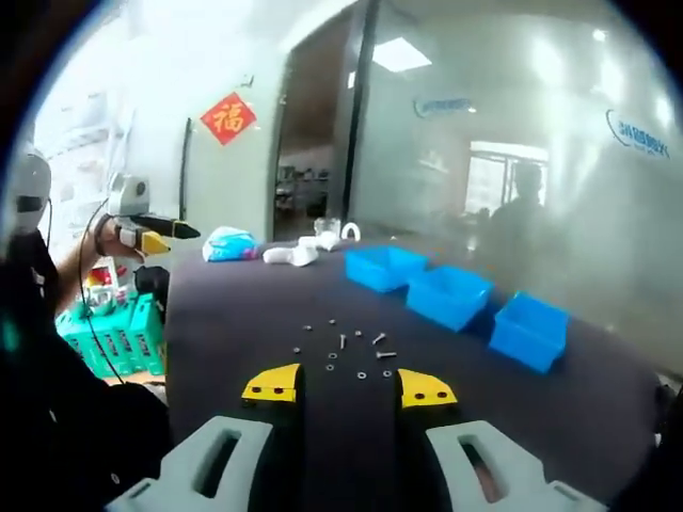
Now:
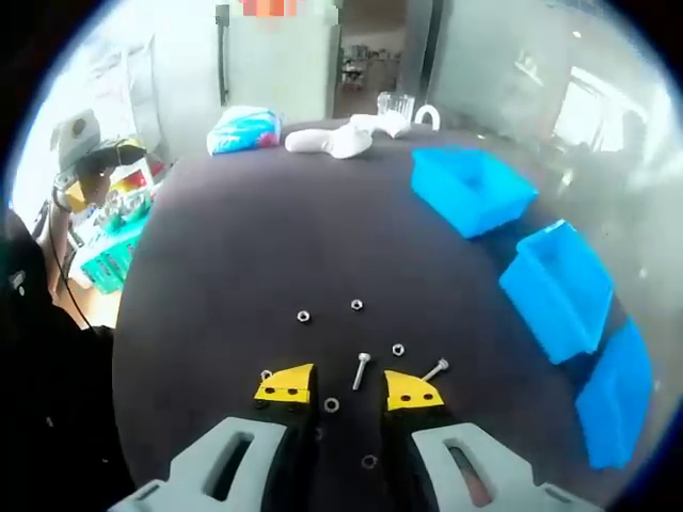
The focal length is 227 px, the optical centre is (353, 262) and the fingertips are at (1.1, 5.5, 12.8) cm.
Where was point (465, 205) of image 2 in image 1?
[380, 276]
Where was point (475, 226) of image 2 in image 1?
[387, 285]
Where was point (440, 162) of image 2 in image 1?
[362, 256]
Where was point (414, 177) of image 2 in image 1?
[347, 269]
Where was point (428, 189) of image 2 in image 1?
[356, 273]
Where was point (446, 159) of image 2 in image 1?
[366, 254]
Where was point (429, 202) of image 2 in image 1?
[358, 281]
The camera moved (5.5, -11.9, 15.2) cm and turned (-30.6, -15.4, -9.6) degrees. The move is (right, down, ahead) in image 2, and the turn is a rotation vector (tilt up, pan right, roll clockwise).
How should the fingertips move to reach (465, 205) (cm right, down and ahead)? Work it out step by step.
In image 1: (380, 276)
Lens distortion: too large to triangulate
Depth ≈ 21.0 cm
Right of the camera ≈ 11.6 cm
Down from the camera ≈ -6.0 cm
From the fingertips = (right, down, depth) - fingertips = (11.6, -6.0, 21.0) - (1.1, 5.5, 12.8) = (10.5, -11.5, 8.2) cm
Between the fingers? no
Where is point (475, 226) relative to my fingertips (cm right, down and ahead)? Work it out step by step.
In image 1: (387, 285)
Lens distortion: large, but it has little effect on this depth
Without the rotation = (387, 285) rotated by (30.6, 15.4, 9.6) degrees = (468, 166)
Parallax in y = 166 - 226 = -60 px
Pixels from centre = 166 - 262 = -96 px
Depth = (focal length × move down - pixels from centre × move ahead) / parallax = (227 × (-11.9) - (-96) × 15.2) / (-60) = (-2701.3 - (-1459.2)) / (-60) = -1242.1 / (-60) = 20.7 cm
Right of the camera ≈ 12.5 cm
Down from the camera ≈ -3.7 cm
From the fingertips = (right, down, depth) - fingertips = (12.5, -3.7, 20.7) - (1.1, 5.5, 12.8) = (11.4, -9.2, 7.9) cm
Between the fingers? no
